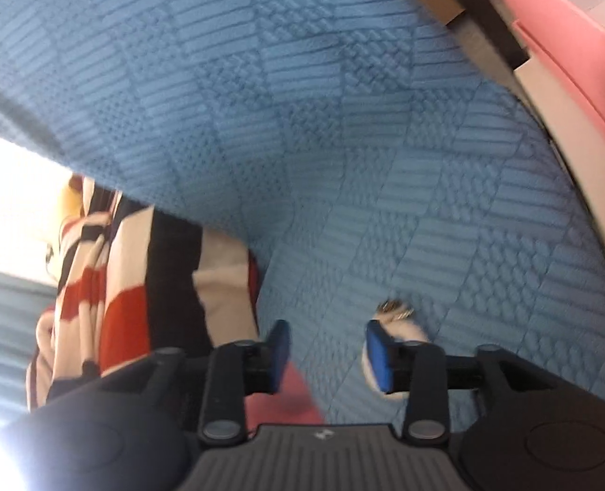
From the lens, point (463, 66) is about 9.1 inches away.
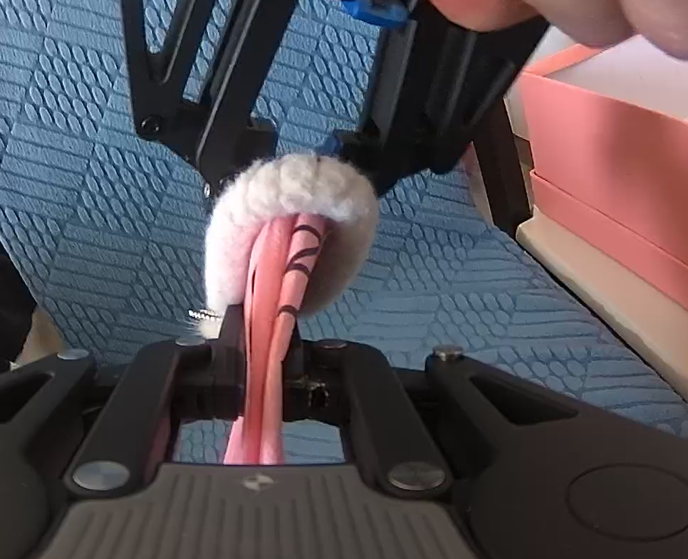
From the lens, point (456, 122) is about 6.7 inches away.
